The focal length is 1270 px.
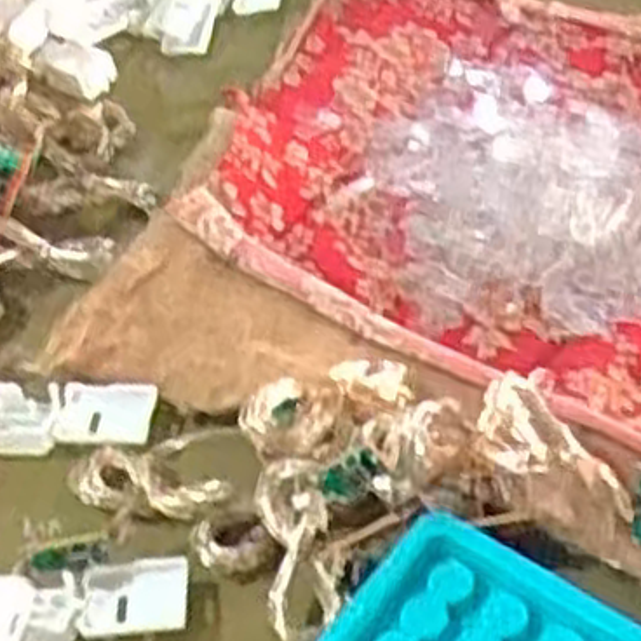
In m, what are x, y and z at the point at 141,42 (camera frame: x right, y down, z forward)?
(-0.073, -0.114, 0.518)

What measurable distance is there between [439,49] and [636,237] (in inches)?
4.95

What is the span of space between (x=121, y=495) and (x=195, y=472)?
0.070ft

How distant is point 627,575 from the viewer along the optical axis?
12.97 inches

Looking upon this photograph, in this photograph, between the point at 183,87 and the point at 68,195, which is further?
the point at 183,87

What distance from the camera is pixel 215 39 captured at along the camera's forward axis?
51.9cm

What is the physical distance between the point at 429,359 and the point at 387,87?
13.6 cm

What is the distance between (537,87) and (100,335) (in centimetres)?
18.3

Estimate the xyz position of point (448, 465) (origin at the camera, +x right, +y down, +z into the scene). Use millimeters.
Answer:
(34, 38, 335)

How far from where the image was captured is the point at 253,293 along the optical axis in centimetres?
40.2

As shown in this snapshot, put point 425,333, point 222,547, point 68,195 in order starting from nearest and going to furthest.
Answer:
point 222,547 → point 425,333 → point 68,195

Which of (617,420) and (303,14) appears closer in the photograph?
(617,420)

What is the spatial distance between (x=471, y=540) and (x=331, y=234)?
136 mm

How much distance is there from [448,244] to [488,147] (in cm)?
4.6

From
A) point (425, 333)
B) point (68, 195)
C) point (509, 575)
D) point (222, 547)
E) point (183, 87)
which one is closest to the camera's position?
point (509, 575)

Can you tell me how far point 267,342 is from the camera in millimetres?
388

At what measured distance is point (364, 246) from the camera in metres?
0.415

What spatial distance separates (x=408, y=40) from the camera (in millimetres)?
487

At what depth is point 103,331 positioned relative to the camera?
401 mm

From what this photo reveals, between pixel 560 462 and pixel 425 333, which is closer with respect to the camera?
pixel 560 462

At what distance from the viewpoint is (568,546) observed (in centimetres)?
33.4

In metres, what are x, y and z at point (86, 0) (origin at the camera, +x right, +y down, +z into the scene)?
(-0.096, -0.131, 0.519)

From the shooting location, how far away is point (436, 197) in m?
0.425
